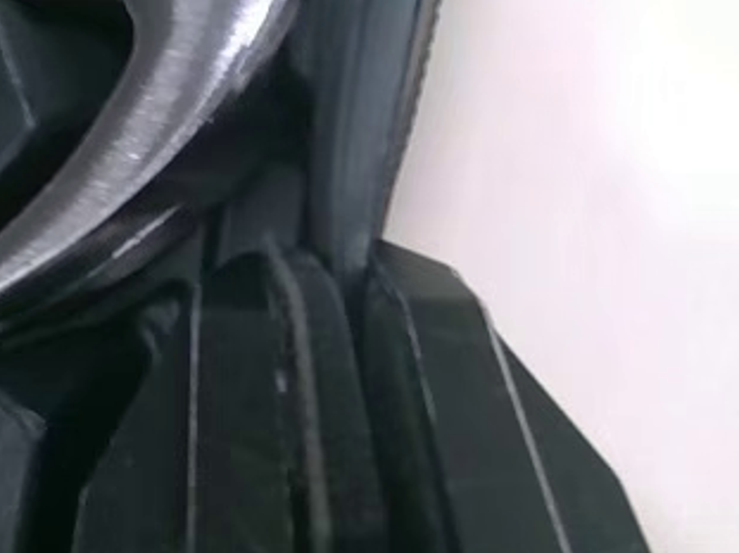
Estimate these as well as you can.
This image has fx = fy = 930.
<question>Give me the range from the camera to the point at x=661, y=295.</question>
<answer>Roughly 122 mm.</answer>
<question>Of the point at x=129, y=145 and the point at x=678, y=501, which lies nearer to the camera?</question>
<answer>The point at x=129, y=145.</answer>
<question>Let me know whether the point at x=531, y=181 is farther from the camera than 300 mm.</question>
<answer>Nope.</answer>
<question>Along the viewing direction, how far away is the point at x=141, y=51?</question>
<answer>Roughly 91 mm.</answer>
